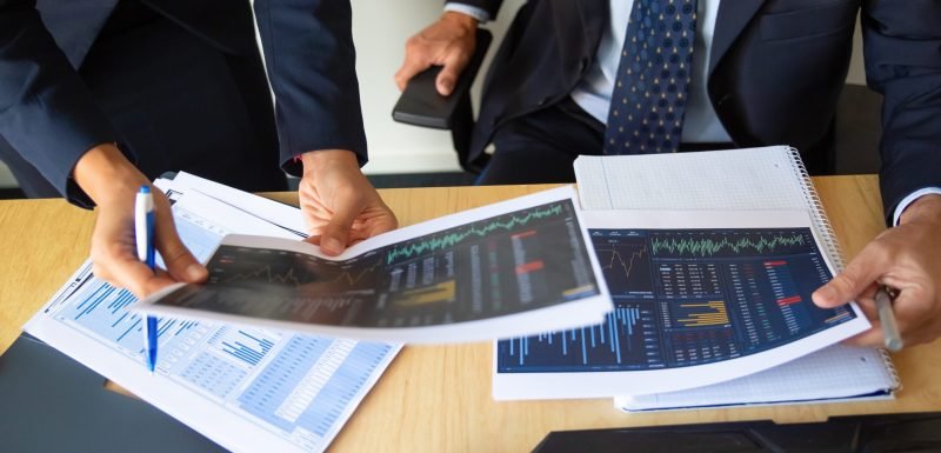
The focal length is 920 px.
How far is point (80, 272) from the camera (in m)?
0.781
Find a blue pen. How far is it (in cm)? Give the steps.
Pixel: (146, 257)
Opposite edges: (144, 186), (151, 372)
Span in the image = sqrt((151 - 144)**2 + (372 - 186)**2) = 186 px
Physical span ~ 12.7 cm
Depth = focal length * physical span / span in the image = 920 * 12.7 / 186 = 62.8 cm
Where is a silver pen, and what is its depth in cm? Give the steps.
Pixel: (888, 318)
Opposite edges: (881, 285), (895, 351)
Span in the image = sqrt((895 - 881)**2 + (351 - 285)**2) = 67 px
Physical span ~ 4.7 cm
Depth = focal length * physical span / span in the image = 920 * 4.7 / 67 = 64.5 cm
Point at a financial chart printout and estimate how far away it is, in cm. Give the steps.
Pixel: (409, 277)
Opposite edges: (159, 301), (589, 259)
Span in the image = sqrt((589 - 159)**2 + (301 - 259)**2) = 432 px
Physical span ~ 28.3 cm
Depth = focal length * physical span / span in the image = 920 * 28.3 / 432 = 60.3 cm
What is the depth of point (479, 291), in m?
0.582
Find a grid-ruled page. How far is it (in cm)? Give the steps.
Pixel: (735, 193)
Opposite edges: (662, 155), (832, 398)
Span in the image = sqrt((832 - 662)**2 + (398 - 155)**2) = 297 px
Physical span ~ 25.1 cm
Depth = focal length * physical span / span in the image = 920 * 25.1 / 297 = 77.8 cm
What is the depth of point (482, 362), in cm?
69.4
